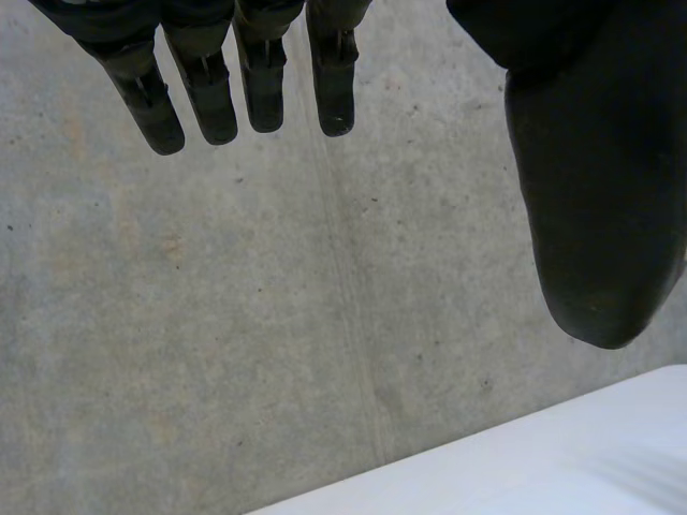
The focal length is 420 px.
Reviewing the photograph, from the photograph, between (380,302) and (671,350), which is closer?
(380,302)

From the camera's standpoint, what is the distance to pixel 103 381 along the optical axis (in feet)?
1.909

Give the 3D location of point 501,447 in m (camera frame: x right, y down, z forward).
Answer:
(0.249, 0.296, 0.662)

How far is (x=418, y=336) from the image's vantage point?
71.0 cm

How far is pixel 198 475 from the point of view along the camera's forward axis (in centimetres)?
60.5

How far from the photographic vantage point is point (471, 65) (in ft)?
2.528

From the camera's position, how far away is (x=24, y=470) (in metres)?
0.551

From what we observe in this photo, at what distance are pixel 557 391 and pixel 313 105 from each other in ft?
2.205

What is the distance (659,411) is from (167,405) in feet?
2.525

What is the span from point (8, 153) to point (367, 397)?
0.627 m

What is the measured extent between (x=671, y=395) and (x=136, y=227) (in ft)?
3.004

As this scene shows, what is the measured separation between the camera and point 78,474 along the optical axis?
1.860 feet

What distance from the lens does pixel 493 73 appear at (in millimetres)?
781

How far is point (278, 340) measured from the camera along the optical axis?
0.648 meters

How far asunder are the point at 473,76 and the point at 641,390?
2.131ft

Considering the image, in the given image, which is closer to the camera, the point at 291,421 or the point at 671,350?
the point at 291,421

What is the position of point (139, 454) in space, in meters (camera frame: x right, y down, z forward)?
(-0.289, 0.272, 0.587)

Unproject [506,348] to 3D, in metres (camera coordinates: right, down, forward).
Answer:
(0.289, 0.156, 0.753)

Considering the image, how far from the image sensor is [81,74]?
0.599 metres

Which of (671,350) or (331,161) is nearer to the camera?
(331,161)

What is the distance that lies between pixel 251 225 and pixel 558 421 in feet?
1.982
